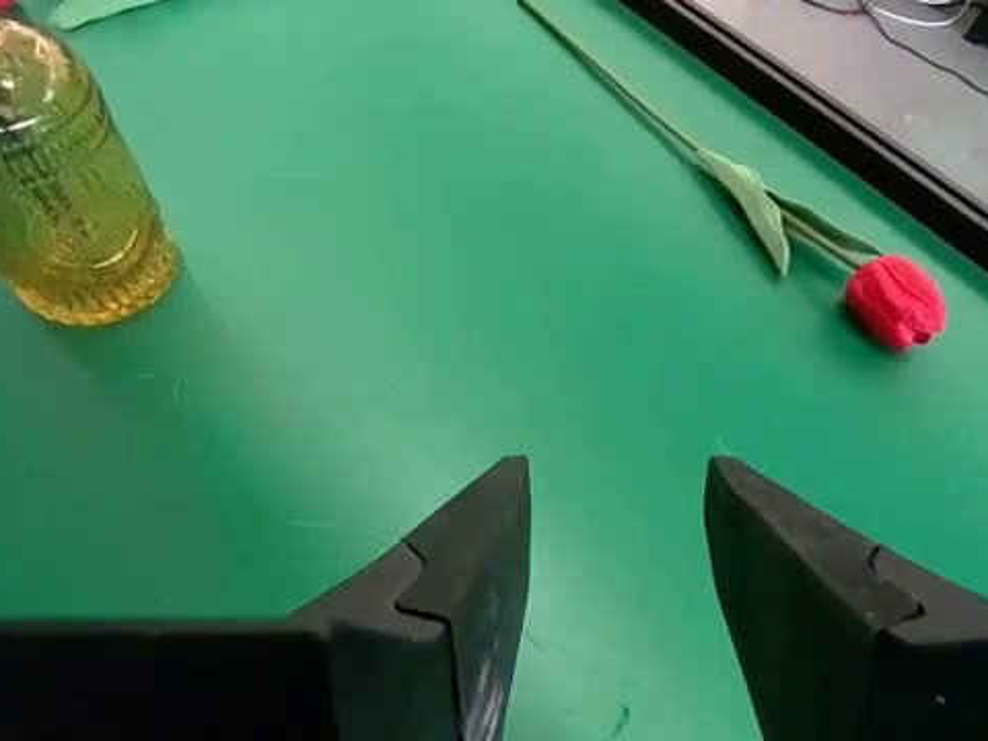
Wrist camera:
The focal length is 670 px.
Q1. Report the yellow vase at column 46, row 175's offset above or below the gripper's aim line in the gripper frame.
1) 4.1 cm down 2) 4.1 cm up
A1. 2

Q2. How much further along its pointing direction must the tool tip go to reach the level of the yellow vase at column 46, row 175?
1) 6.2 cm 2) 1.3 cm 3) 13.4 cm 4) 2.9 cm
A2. 3

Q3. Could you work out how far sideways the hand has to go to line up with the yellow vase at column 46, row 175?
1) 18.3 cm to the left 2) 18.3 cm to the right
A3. 1

